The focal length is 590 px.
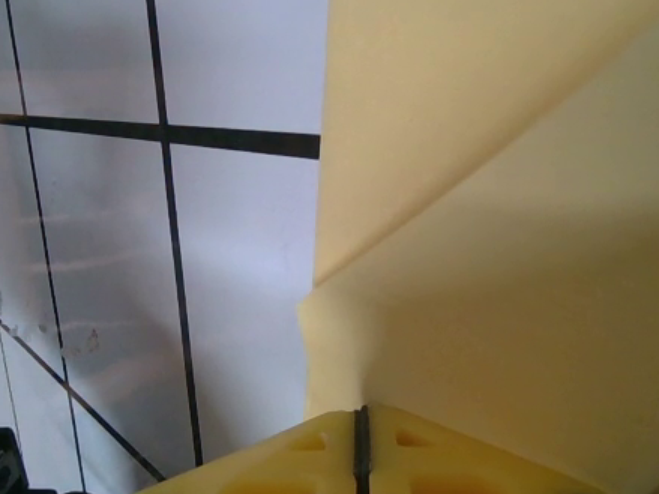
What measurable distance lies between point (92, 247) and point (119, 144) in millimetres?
43

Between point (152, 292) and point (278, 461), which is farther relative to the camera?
point (152, 292)

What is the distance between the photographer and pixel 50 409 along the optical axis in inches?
10.07

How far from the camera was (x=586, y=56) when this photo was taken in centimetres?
5.9

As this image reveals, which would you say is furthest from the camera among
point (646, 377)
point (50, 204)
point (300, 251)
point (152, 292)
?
point (50, 204)

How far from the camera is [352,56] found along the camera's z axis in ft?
0.275

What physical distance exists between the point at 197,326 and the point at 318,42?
0.247 ft

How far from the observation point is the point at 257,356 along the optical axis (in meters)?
0.121

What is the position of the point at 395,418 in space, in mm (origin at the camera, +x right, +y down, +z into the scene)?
(9, 24, 85)

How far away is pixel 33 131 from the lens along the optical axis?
0.652 feet

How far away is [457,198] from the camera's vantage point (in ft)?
0.248

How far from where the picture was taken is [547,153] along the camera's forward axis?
0.065 meters

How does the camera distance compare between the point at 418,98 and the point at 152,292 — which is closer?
the point at 418,98

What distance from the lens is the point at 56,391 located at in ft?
0.799

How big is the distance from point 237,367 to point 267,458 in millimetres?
54

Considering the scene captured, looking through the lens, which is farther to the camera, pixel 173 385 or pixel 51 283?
pixel 51 283

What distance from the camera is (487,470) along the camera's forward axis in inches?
2.76

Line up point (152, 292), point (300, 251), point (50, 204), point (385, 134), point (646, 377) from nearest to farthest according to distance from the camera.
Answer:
point (646, 377), point (385, 134), point (300, 251), point (152, 292), point (50, 204)

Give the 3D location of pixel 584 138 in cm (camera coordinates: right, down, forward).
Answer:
(2.7, -1.1, 6.1)

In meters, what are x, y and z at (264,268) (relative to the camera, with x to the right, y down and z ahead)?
(-0.012, 0.004, 0.112)

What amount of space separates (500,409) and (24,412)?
28.2cm

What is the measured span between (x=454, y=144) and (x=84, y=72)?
4.72 inches

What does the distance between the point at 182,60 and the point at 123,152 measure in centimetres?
3.9
